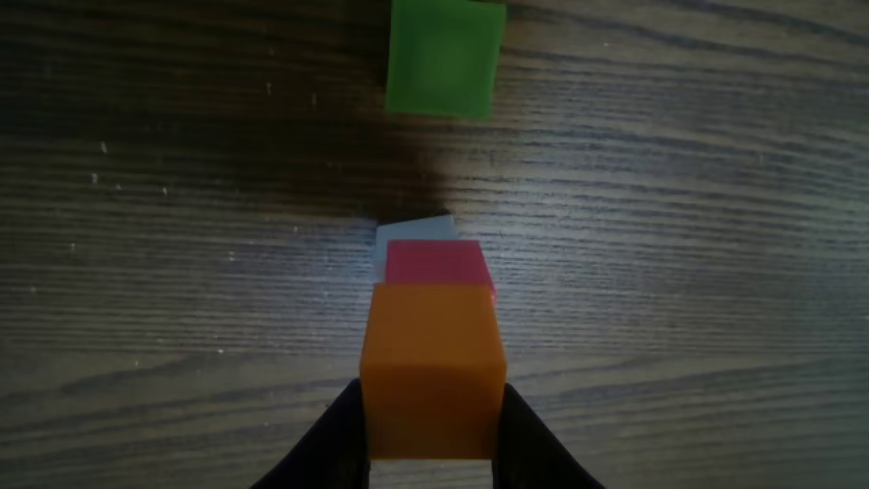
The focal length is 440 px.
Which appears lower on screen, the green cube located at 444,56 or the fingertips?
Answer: the fingertips
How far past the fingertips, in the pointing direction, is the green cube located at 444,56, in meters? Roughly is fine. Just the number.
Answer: 0.04
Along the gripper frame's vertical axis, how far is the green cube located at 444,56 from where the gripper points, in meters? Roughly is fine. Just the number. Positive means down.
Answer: -0.07
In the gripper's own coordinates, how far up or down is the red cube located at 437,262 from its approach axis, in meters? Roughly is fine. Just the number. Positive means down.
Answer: -0.02
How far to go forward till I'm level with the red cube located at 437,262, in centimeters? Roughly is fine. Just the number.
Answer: 3
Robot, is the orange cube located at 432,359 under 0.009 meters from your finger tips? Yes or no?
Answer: no
